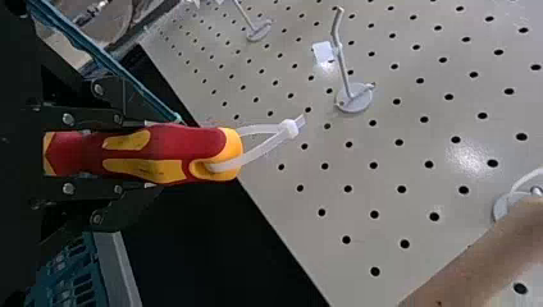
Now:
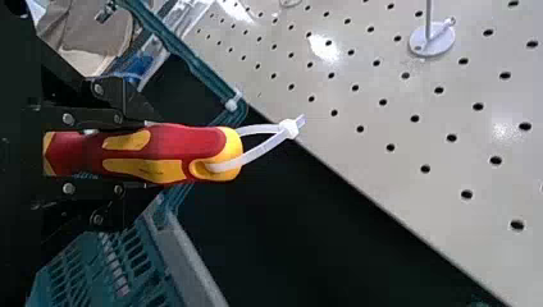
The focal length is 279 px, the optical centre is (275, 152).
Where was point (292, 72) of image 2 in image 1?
[240, 103]
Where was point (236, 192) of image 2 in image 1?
[175, 204]
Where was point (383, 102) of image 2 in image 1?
[304, 147]
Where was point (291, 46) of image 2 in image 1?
[245, 79]
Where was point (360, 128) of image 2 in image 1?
[281, 166]
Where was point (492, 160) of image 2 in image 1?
[371, 214]
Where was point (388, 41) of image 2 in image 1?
[321, 92]
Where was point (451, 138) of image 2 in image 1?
[347, 189]
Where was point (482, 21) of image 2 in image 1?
[393, 90]
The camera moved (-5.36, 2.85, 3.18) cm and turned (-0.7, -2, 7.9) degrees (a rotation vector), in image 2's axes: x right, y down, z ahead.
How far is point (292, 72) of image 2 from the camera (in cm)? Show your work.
Same point in image 1: (240, 103)
Lens distortion: small
Without the rotation = (240, 103) rotated by (0.7, 2, -7.9) degrees = (243, 104)
Disparity in x = 243 − 292 = -49 px
Pixels from centre = 243 − 275 = -32 px
Depth = (focal length × move right − pixels from centre × move ahead) / disparity = (279 × (-5.36) − (-32) × 3.18) / (-49) = (-1495.44 − (-101.76)) / (-49) = -1393.68 / (-49) = 28.4 cm
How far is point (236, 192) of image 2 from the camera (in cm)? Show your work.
Same point in image 1: (175, 204)
Lens distortion: small
Without the rotation = (175, 204) rotated by (0.7, 2, -7.9) degrees = (194, 212)
Disparity in x = 194 − 236 = -42 px
Pixels from centre = 194 − 275 = -81 px
Depth = (focal length × move right − pixels from centre × move ahead) / disparity = (279 × (-5.36) − (-81) × 3.18) / (-42) = (-1495.44 − (-257.58)) / (-42) = -1237.86 / (-42) = 29.5 cm
